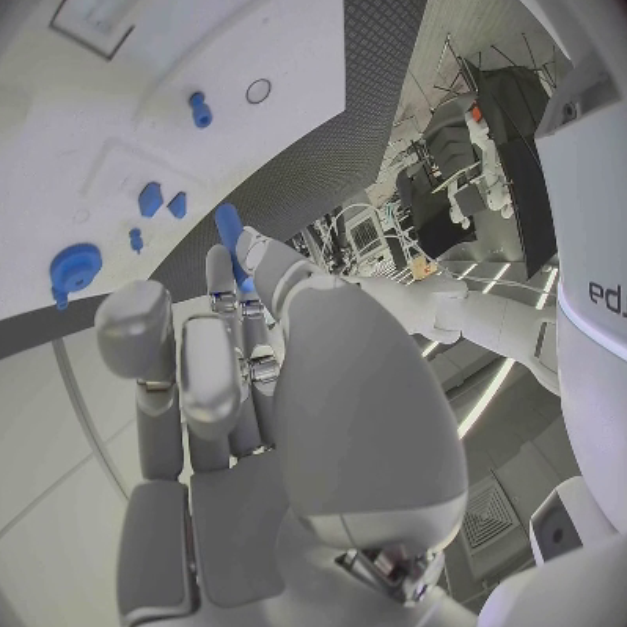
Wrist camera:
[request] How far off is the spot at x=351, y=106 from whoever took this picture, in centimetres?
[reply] approx. 21.3 cm
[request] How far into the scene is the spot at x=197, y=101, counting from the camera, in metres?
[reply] approx. 0.102 m
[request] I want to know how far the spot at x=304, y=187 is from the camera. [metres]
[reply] approx. 0.366 m
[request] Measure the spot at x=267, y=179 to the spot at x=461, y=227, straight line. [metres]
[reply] approx. 2.790 m
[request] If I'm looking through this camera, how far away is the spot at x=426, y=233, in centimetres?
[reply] approx. 241.1 cm
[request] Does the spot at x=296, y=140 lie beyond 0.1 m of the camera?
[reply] yep
